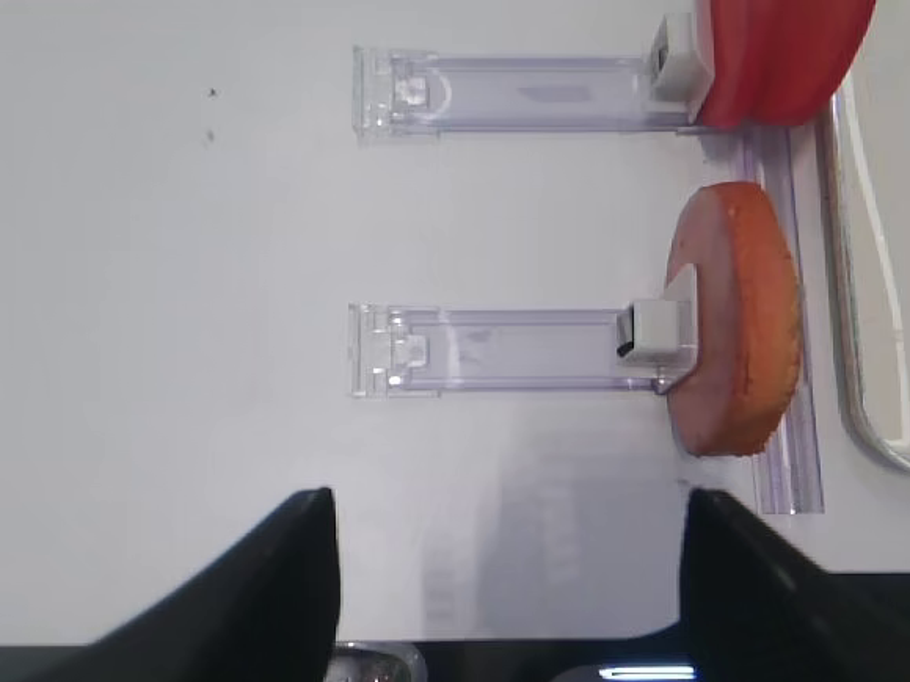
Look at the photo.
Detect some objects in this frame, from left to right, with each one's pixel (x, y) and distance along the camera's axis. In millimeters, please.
1. clear plastic rail: [393, 348]; 318 mm
2. red round object: [742, 30]; 272 mm
3. orange round sponge: [744, 378]; 226 mm
4. red round object: [815, 44]; 272 mm

